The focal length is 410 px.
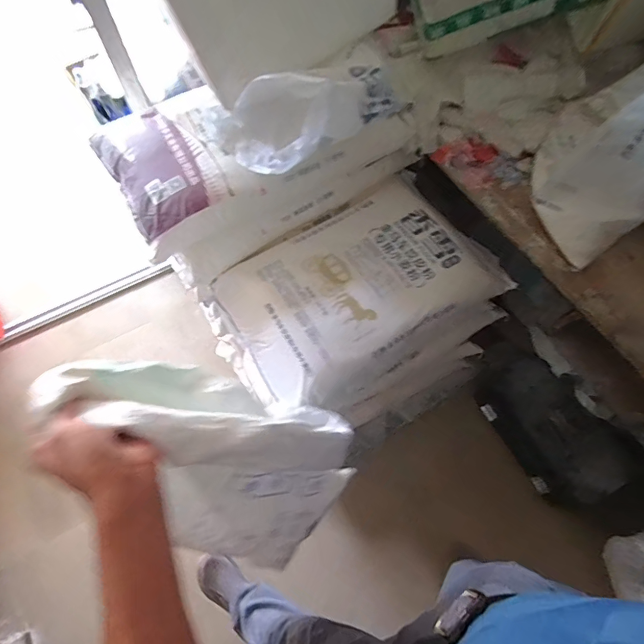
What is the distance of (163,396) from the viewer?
19.07 inches

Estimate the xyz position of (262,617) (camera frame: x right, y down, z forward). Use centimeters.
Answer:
(-15.2, 75.4, 104.4)

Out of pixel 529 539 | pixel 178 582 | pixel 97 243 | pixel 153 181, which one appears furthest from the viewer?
pixel 97 243

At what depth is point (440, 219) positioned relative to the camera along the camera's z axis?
1.172 metres

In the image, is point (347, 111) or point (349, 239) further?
point (349, 239)

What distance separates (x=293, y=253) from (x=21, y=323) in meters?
1.170

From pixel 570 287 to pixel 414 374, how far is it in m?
0.528

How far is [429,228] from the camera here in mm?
1142

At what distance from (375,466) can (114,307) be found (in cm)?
121.1

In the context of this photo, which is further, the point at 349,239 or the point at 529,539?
the point at 529,539

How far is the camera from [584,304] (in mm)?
960

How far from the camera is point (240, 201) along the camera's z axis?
1001 millimetres

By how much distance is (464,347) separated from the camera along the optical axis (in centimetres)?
140.8

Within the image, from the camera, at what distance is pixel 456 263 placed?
110.1 centimetres

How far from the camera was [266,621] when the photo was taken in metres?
1.002

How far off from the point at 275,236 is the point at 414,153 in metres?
0.509

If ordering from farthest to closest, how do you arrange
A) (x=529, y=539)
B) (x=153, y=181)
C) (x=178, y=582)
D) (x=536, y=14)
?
(x=529, y=539)
(x=536, y=14)
(x=153, y=181)
(x=178, y=582)

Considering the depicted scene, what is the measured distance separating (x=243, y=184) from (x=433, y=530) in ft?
4.255

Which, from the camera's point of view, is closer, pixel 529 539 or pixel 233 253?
pixel 233 253

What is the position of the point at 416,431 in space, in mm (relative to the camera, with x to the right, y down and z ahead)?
(365, 424, 1576)

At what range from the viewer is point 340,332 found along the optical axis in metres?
0.990

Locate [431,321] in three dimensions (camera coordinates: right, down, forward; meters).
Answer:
(0.284, -0.001, 1.054)

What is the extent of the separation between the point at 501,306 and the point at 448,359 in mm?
247
